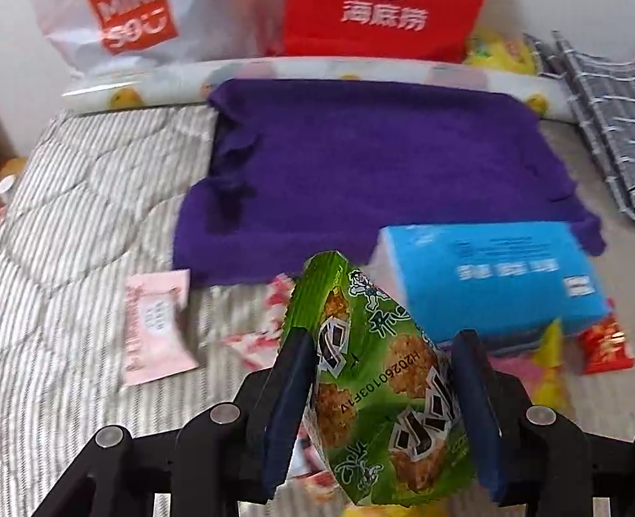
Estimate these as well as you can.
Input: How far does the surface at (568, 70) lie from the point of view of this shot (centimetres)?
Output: 41.4 centimetres
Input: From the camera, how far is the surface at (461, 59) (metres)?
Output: 0.436 metres
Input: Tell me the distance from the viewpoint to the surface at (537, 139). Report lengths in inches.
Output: 14.6 inches
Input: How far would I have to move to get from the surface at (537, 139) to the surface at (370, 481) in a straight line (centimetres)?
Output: 40.3 centimetres
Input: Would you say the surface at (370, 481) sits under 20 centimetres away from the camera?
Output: yes
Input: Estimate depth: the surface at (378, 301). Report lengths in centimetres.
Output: 11.3 centimetres
